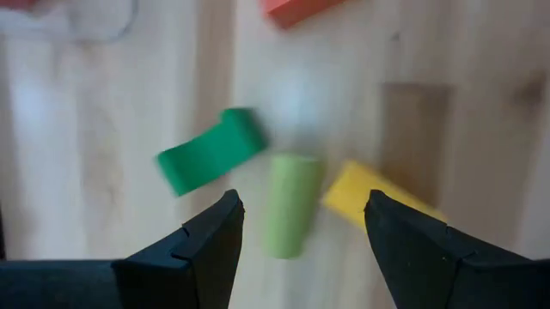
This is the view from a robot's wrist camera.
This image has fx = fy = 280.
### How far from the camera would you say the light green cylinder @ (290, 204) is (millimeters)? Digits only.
153

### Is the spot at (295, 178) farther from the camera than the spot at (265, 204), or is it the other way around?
spot at (265, 204)

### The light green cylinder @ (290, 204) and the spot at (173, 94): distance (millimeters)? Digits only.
111

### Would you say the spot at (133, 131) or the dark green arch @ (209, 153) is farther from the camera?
spot at (133, 131)

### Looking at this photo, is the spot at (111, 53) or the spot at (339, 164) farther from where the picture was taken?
spot at (111, 53)

